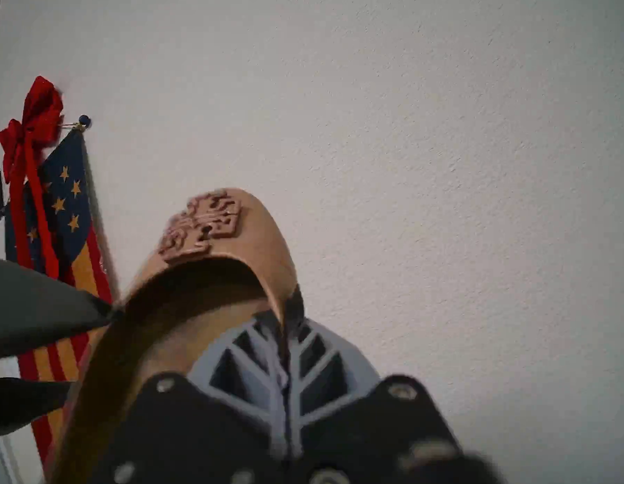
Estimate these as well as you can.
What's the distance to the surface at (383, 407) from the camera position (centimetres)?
about 7.2 cm
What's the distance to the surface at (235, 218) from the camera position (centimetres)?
about 14.5 cm
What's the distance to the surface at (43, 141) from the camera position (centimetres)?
about 61.5 cm
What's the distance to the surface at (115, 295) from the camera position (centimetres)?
about 50.9 cm
